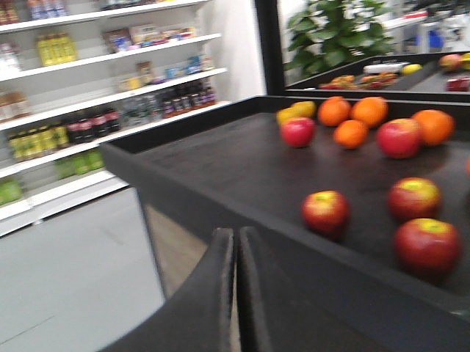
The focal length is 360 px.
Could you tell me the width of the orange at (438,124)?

About 0.077 m

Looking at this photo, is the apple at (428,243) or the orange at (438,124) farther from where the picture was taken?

The orange

